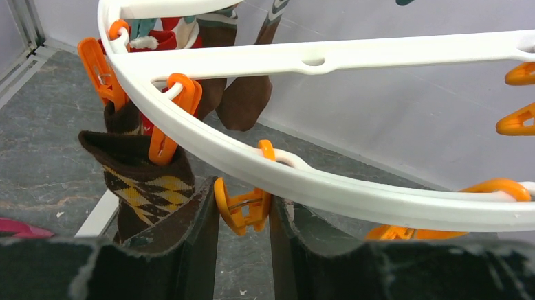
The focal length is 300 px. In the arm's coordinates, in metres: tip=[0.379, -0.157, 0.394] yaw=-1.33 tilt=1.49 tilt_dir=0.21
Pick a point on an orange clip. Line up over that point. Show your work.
Orange clip: at (256, 200)
Going straight down, the gripper lands at: (244, 183)
Error right in the image ~ 0.002 m
Error up in the image ~ -0.015 m
Image right, in the arm's axes = (cos(yaw), sin(yaw)) = (cos(-1.33), sin(-1.33)) = (0.238, -0.971)
Image up, in the arm's axes = (-sin(yaw), cos(yaw)) = (0.971, 0.238)
Move = error right * image right + error up * image up = 0.002 * (0.238, -0.971) + (-0.015) * (0.971, 0.238) = (-0.014, -0.006) m
New position = tip + move = (0.379, -0.157) + (-0.014, -0.006) = (0.365, -0.163) m
Length of the move = sqrt((-0.014)**2 + (-0.006)**2) = 0.015 m
Lined up already (within 0.02 m)? 0.015 < 0.02, so yes
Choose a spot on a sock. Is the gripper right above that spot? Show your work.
Sock: at (248, 92)
Going straight down, the gripper lands at: (244, 183)
Error right in the image ~ 0.071 m
Error up in the image ~ 0.273 m
Image right, in the arm's axes = (cos(yaw), sin(yaw)) = (cos(-1.33), sin(-1.33)) = (0.238, -0.971)
Image up, in the arm's axes = (-sin(yaw), cos(yaw)) = (0.971, 0.238)
Move = error right * image right + error up * image up = 0.071 * (0.238, -0.971) + 0.273 * (0.971, 0.238) = (0.282, -0.004) m
New position = tip + move = (0.379, -0.157) + (0.282, -0.004) = (0.661, -0.161) m
Length of the move = sqrt(0.282**2 + (-0.004)**2) = 0.282 m
Lined up (within 0.02 m)? 0.282 >= 0.02, so no
